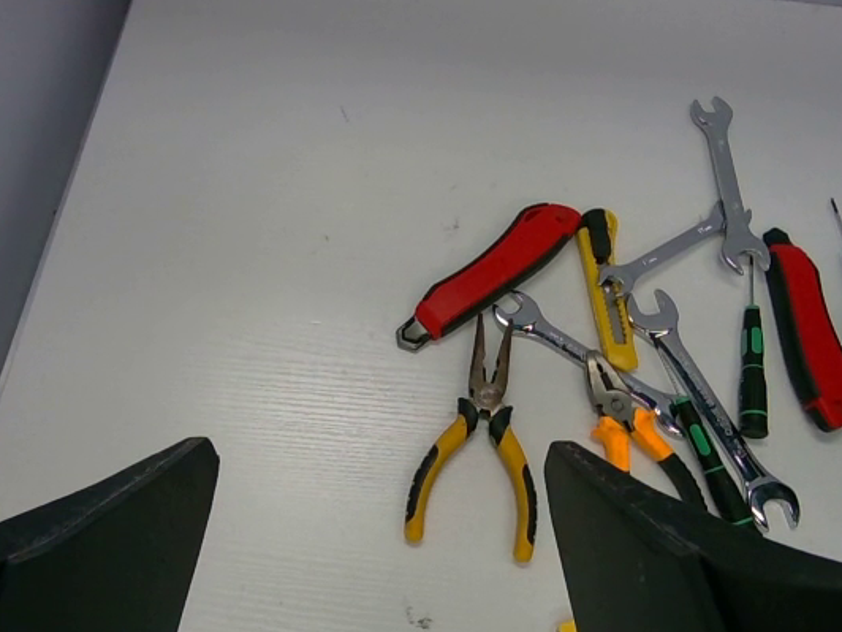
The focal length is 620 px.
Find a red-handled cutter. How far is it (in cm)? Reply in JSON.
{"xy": [542, 228], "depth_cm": 43.4}
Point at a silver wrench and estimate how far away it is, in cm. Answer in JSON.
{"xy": [743, 241], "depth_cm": 45.0}
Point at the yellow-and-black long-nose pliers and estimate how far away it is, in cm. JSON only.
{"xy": [485, 392], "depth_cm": 40.5}
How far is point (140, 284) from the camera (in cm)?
43.1
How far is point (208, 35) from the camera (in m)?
0.51
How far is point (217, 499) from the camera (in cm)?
38.2
